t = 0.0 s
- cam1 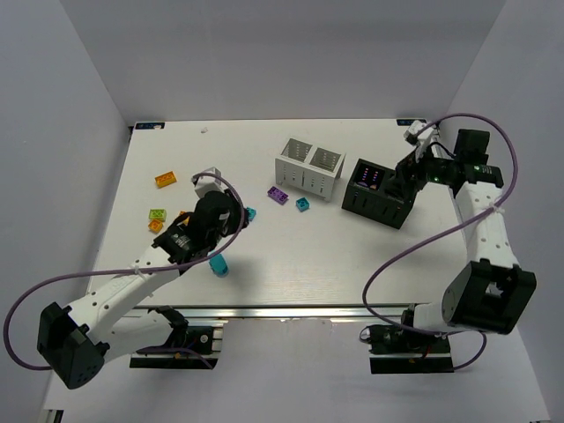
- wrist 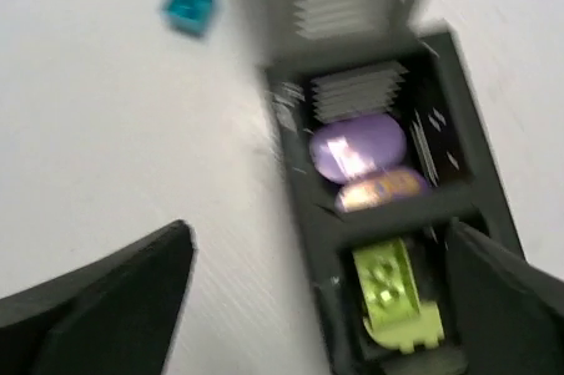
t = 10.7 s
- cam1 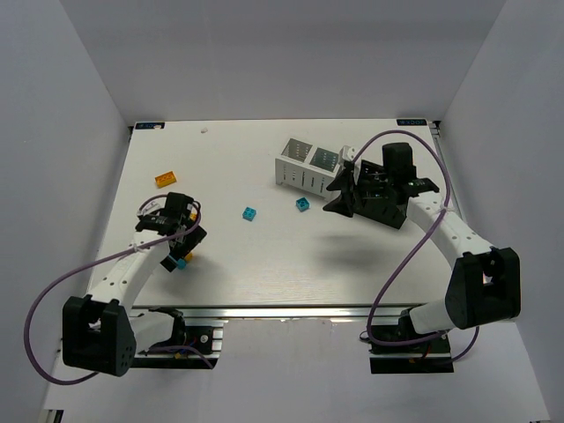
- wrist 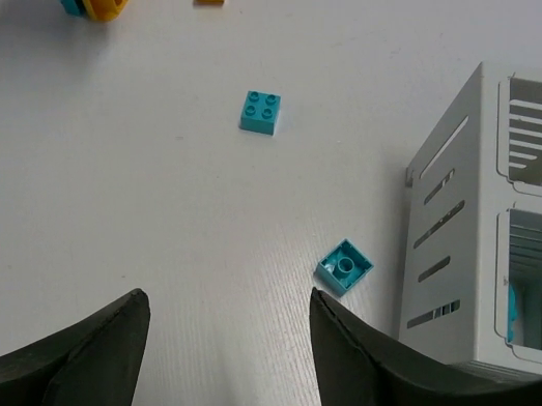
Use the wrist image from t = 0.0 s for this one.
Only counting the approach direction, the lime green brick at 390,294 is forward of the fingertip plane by six centimetres.
